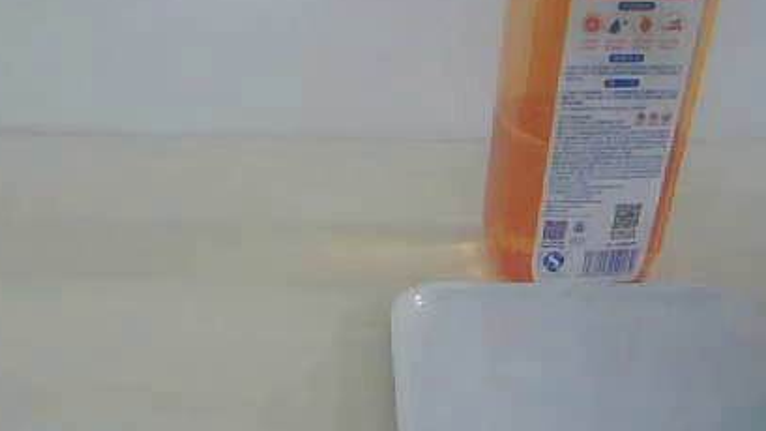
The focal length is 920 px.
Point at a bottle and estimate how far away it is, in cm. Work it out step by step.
Pixel: (609, 19)
Endpoints: (499, 89), (691, 111)
Apparent size = √((691 − 499)² + (111 − 89)²) = 193 px
Physical size ≈ 9.0 cm
Depth = focal length × physical size ÷ apparent size = 920 × 9.0 ÷ 193 = 42.9 cm
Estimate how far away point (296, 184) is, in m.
0.59
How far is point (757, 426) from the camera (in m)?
0.40
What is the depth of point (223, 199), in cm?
57.3
